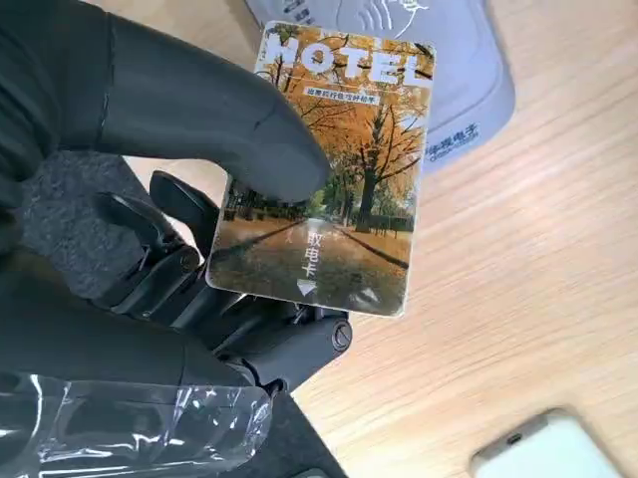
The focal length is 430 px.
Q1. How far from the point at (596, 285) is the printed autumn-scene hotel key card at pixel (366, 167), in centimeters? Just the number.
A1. 21.6

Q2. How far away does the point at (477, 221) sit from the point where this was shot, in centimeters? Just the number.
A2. 24.1

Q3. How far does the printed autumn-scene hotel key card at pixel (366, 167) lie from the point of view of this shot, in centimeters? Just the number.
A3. 12.4

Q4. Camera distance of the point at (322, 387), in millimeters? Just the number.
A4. 285

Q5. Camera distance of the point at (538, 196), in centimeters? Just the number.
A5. 23.7

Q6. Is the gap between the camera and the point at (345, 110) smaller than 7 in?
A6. yes

